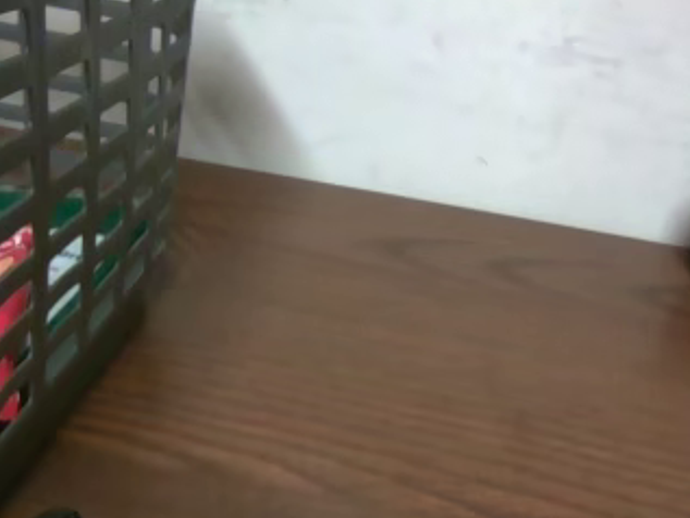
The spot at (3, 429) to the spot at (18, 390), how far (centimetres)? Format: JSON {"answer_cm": 1.6}
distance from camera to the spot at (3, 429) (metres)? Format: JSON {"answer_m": 0.289}
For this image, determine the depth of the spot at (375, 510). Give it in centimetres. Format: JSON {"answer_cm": 30.8}
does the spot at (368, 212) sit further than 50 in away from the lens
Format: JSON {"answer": false}
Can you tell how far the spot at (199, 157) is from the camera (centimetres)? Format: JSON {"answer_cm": 63.9}
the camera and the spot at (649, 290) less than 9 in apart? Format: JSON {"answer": false}
